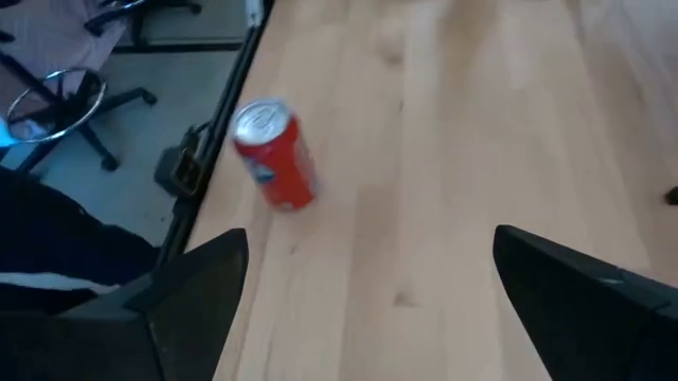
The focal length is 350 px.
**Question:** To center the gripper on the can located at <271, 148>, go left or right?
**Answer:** Left.

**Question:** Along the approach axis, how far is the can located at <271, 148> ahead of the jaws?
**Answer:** 19.5 centimetres.

